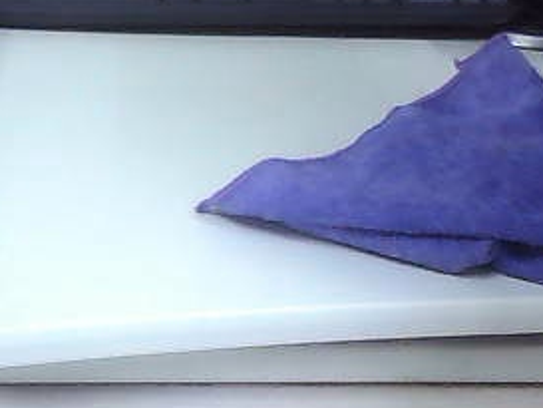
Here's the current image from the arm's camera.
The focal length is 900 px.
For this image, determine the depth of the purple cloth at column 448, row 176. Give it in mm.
377 mm
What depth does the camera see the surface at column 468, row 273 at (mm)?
368 mm
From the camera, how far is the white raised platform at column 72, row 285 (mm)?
334 mm
